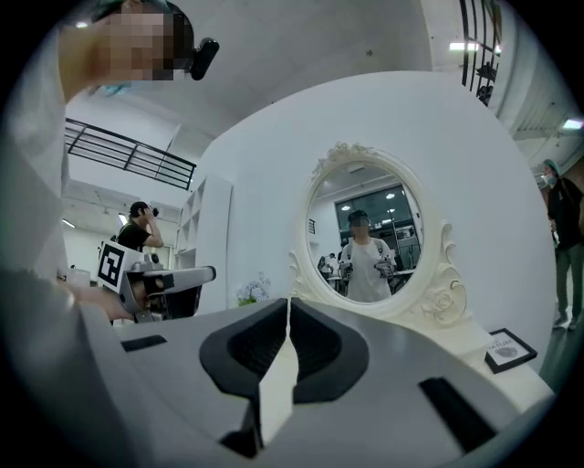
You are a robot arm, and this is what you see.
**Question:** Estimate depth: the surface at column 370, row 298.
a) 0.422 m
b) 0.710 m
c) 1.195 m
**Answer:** a) 0.422 m

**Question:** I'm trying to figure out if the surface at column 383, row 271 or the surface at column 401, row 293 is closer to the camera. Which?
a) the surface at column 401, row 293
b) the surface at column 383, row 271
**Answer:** a) the surface at column 401, row 293

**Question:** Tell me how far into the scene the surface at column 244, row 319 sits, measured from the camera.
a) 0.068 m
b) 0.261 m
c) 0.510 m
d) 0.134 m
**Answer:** a) 0.068 m

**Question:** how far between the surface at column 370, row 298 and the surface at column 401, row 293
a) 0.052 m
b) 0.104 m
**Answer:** b) 0.104 m

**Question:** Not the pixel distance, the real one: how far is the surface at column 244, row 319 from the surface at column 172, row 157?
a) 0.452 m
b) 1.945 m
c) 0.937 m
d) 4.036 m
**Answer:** d) 4.036 m

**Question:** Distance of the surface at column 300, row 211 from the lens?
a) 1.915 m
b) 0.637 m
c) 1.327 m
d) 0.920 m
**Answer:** b) 0.637 m

